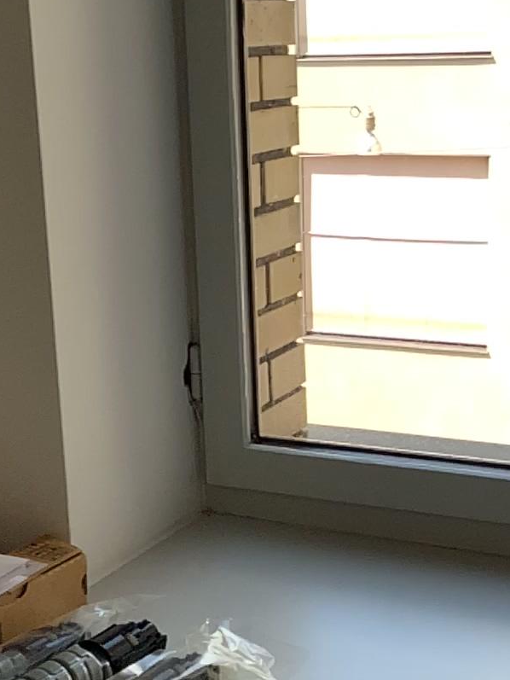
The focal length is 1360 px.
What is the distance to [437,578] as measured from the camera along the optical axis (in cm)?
158

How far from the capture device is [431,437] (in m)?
2.08

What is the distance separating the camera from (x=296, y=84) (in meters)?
2.99

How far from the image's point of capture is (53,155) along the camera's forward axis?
148cm

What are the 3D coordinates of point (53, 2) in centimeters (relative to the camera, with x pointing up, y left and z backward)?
(36, 21, -145)

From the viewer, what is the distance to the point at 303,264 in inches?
81.3

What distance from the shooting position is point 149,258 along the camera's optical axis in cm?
167

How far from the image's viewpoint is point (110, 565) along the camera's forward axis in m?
1.63

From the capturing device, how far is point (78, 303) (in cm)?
155

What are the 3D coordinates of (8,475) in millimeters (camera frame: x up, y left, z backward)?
(-156, 282, -1569)

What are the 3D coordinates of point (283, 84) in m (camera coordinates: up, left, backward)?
(0.35, -0.04, -1.90)

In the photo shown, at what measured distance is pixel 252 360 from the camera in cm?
180
